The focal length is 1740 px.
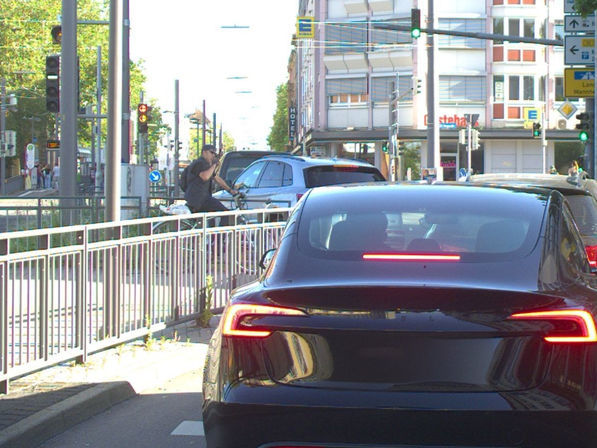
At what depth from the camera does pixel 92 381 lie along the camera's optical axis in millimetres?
11207

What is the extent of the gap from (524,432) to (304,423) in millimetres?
869

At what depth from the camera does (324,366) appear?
691cm

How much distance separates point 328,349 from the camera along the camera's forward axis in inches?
272

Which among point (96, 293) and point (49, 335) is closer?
point (49, 335)

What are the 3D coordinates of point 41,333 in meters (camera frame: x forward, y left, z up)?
(10.75, 1.58, -0.67)

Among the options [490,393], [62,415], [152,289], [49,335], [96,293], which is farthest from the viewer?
[152,289]

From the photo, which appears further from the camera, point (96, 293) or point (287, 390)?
point (96, 293)

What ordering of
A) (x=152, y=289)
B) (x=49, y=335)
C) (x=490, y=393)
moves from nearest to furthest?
(x=490, y=393)
(x=49, y=335)
(x=152, y=289)

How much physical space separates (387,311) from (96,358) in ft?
16.8

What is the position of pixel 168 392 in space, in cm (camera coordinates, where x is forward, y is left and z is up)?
(1152, 86, -110)

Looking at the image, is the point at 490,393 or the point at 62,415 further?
the point at 62,415

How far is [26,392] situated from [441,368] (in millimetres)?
4490

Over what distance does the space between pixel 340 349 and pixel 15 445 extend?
261 cm

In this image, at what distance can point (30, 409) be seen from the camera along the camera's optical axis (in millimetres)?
10064

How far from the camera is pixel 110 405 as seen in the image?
1053 centimetres

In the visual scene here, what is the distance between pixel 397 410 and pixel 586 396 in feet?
2.46

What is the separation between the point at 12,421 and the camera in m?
9.48

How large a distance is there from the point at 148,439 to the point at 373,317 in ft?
10.3

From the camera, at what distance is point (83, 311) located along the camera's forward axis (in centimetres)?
1153

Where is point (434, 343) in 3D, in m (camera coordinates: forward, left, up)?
(6.84, -0.54, -0.47)

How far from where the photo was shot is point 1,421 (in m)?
9.55

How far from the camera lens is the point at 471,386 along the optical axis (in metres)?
6.84
